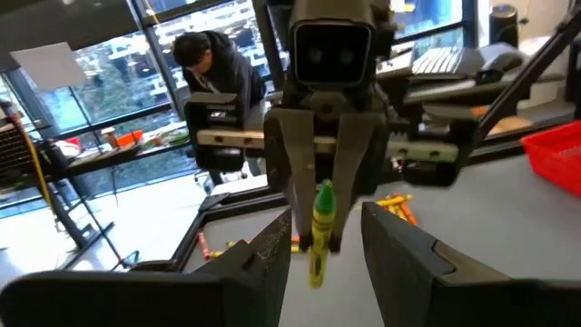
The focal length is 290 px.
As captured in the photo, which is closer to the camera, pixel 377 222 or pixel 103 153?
pixel 377 222

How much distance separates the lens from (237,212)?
0.583 meters

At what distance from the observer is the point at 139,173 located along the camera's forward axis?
11.188ft

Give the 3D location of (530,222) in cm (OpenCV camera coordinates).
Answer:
(30.3, 7.1, 37.1)

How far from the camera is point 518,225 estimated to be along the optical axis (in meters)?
0.371

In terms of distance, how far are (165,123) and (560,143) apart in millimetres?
3373

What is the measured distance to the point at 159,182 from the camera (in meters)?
3.455

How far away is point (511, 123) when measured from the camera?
2.083 ft

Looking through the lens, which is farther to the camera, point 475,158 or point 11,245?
point 11,245

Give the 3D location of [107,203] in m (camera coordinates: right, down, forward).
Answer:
(-2.127, 0.418, 3.340)

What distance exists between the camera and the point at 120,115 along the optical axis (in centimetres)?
319.3

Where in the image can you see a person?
(213, 64)

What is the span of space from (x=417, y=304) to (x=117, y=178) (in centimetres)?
392.9

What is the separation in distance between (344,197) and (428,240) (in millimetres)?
69

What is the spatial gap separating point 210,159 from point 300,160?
0.083 metres

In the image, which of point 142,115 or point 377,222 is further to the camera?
point 142,115

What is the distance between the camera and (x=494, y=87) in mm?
721

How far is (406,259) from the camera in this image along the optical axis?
68 mm
